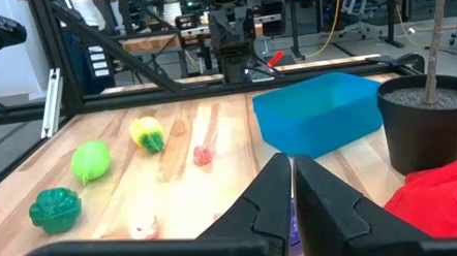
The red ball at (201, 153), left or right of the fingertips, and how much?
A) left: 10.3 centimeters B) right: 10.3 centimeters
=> A)
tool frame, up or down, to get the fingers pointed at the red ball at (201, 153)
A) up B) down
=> B)
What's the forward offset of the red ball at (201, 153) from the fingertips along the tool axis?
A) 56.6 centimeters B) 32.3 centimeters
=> B)
